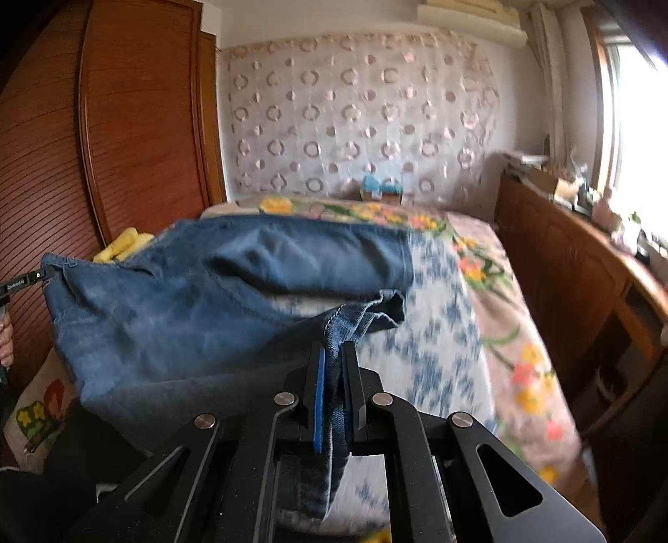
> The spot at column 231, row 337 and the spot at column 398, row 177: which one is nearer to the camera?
The spot at column 231, row 337
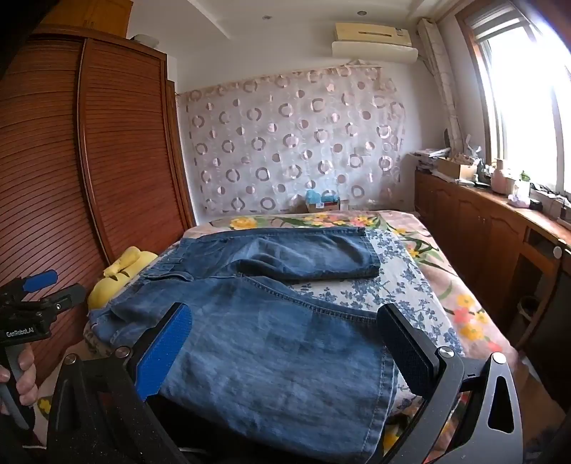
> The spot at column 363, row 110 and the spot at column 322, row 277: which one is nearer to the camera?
The spot at column 322, row 277
